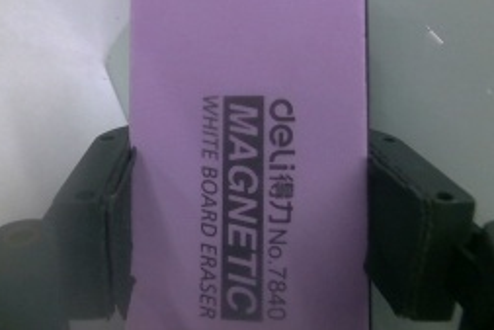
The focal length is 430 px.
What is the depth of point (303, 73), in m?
0.078
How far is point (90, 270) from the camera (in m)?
0.071
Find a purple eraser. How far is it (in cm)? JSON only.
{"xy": [248, 299], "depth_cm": 7.6}
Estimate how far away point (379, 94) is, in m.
0.115
